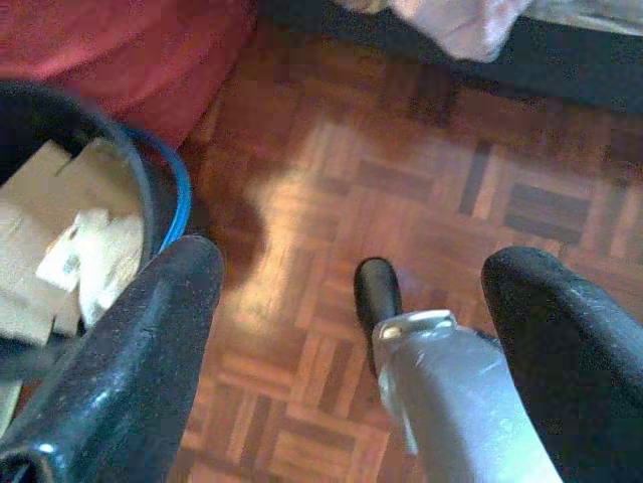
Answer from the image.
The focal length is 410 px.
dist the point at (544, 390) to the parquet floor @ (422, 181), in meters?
0.609
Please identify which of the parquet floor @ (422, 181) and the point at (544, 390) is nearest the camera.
point at (544, 390)
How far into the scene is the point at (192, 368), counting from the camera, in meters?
0.080
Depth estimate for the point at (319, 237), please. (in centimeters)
67.4
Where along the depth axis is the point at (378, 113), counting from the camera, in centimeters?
66.5
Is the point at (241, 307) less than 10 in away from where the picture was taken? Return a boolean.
false
